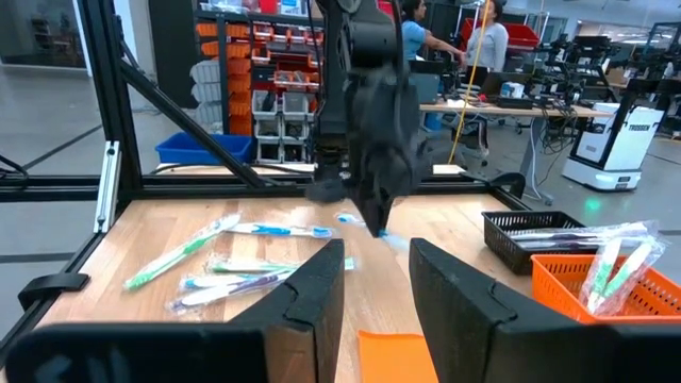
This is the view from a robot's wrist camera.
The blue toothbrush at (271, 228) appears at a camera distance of 0.55 meters.
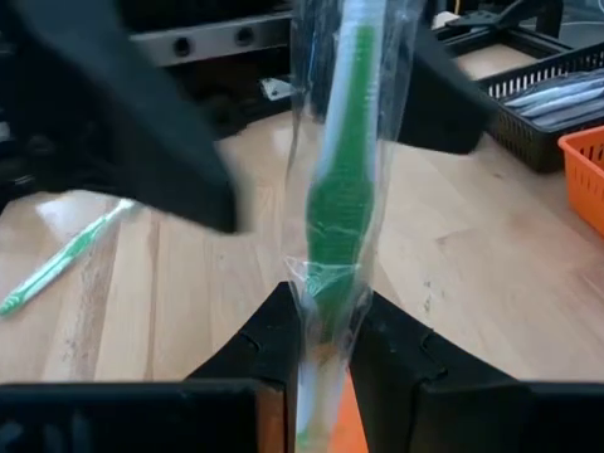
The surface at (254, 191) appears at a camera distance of 0.43 meters.
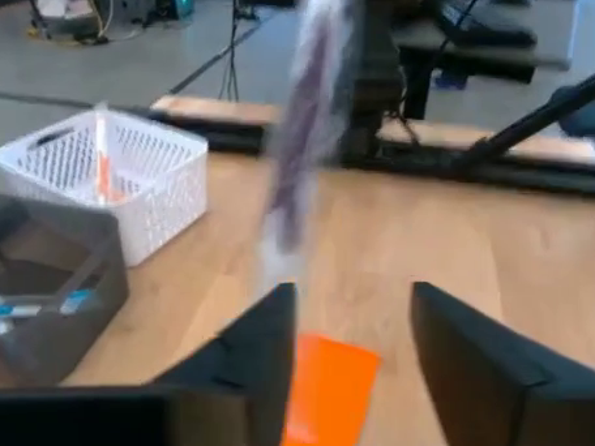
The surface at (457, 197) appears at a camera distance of 0.54 meters.
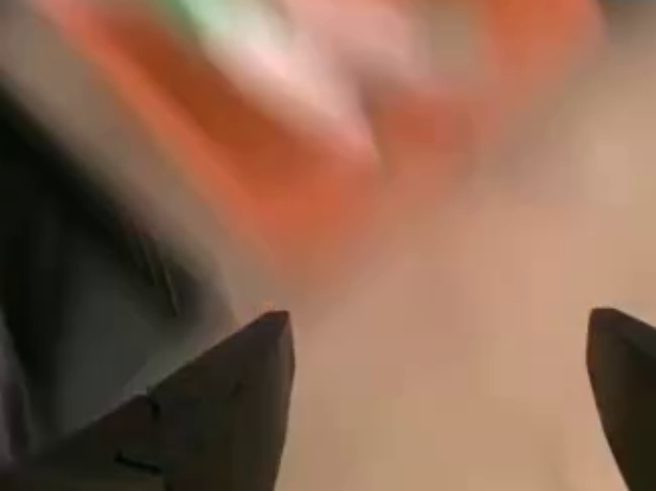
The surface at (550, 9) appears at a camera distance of 0.19 meters.
